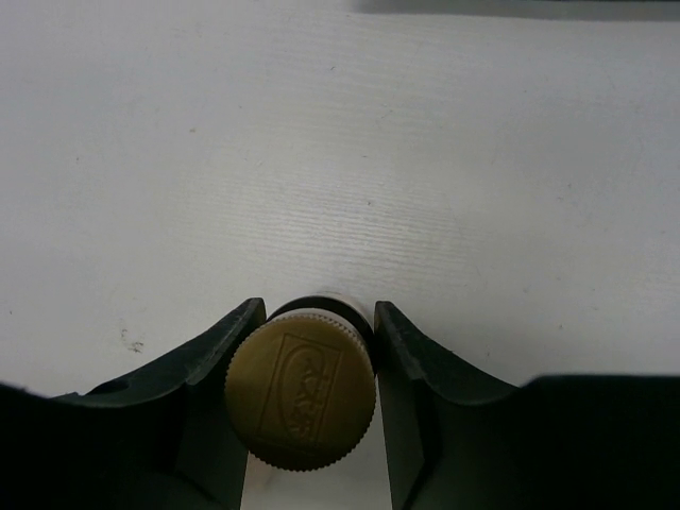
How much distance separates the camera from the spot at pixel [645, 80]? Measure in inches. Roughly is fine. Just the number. 9
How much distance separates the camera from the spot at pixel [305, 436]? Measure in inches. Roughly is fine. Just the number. 3
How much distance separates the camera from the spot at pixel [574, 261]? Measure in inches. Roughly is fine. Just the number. 8
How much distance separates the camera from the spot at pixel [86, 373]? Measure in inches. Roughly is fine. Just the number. 9
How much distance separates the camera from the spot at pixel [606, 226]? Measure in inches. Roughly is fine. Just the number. 8
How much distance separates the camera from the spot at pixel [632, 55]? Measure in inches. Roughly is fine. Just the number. 9
